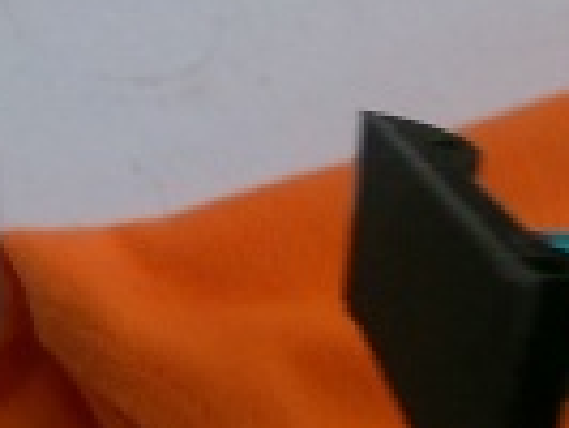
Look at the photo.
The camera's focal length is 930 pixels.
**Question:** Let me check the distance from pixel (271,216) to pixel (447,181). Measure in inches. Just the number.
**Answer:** 3.1

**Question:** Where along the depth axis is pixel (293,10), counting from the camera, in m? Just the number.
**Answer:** 0.219

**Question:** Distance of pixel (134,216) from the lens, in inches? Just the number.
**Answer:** 6.6

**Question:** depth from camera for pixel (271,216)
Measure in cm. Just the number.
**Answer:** 17.3

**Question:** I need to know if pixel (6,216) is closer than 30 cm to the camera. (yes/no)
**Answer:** Yes

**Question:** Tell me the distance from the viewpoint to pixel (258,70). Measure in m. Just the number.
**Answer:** 0.203

